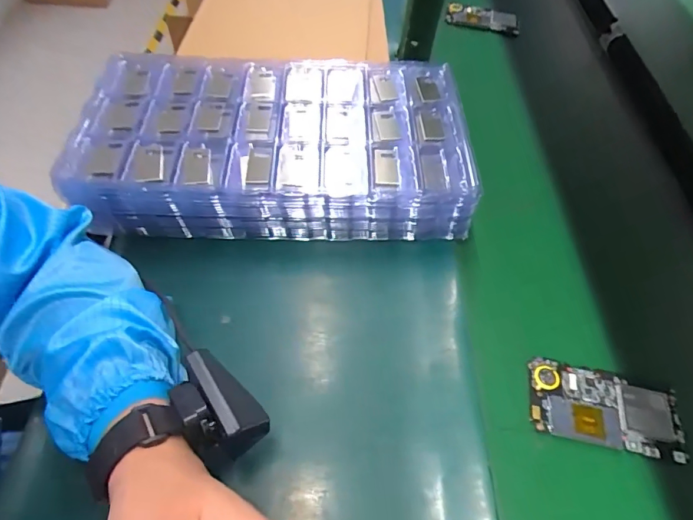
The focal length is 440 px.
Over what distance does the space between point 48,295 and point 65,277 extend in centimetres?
1.7

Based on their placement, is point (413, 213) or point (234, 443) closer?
point (234, 443)

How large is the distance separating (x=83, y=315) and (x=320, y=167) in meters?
0.231

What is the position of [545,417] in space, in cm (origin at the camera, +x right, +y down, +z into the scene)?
(16.6, 13.1, 36.4)

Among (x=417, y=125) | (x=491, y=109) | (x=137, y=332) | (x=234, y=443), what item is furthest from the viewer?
(x=491, y=109)

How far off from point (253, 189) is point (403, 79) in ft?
0.737

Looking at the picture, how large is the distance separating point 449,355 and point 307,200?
0.187 m

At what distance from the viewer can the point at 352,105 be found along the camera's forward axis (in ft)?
1.542

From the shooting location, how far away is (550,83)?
737mm

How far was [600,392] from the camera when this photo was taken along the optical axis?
37.8 centimetres

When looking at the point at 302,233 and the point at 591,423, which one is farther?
the point at 302,233

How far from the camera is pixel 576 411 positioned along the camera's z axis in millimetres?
365

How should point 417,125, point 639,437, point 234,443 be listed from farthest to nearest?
point 417,125
point 639,437
point 234,443

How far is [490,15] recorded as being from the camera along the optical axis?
0.712 m

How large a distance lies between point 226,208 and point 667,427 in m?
0.422

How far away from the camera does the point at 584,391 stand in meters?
0.378

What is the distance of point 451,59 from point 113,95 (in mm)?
448

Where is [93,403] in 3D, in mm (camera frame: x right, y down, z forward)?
(-157, 89, 272)

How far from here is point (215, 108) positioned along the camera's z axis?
466 millimetres

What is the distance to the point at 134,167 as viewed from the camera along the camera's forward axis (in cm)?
41.5

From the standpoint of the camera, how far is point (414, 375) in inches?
14.70

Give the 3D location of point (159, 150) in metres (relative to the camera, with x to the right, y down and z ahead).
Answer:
(-0.180, -0.105, 0.422)
